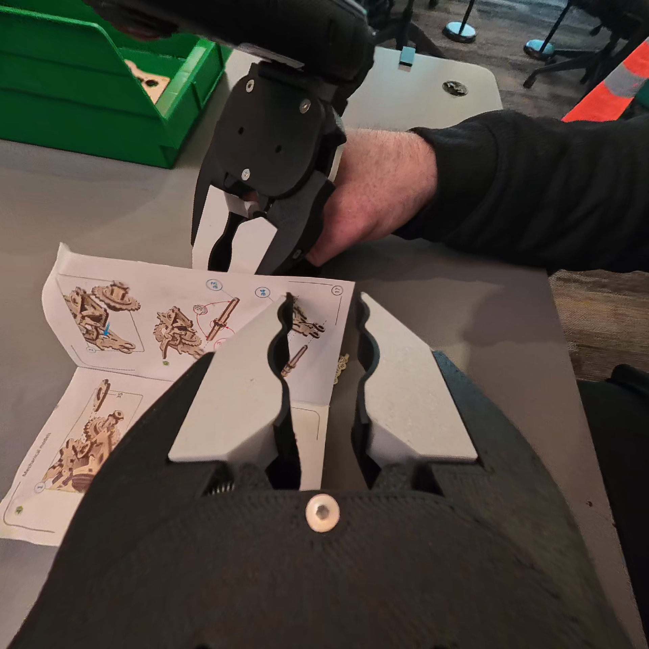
How far away does the spot at pixel <435, 471> sit from the point where this was shot in mm? Answer: 59
How far back from the lens is the spot at pixel <431, 627> in mm? Answer: 38
Identify the one closer to the camera: the spot at pixel <189, 39> or the spot at pixel <52, 361>. Answer: spot at pixel <52, 361>
What's the distance between the spot at pixel <52, 361> and the spot at pixel <148, 610> in mm? Answer: 211
What is the distance between the camera and the spot at pixel <148, 610> in mm? Answer: 39
What distance separates the spot at pixel <11, 388> from the camera in mm? Answer: 172
Measure the straight-line distance from the spot at pixel <431, 627> to the spot at pixel <519, 21>. I need it in mm. Answer: 3720
How much distance separates the camera from the spot at pixel <519, 21> in mm? Answer: 2242
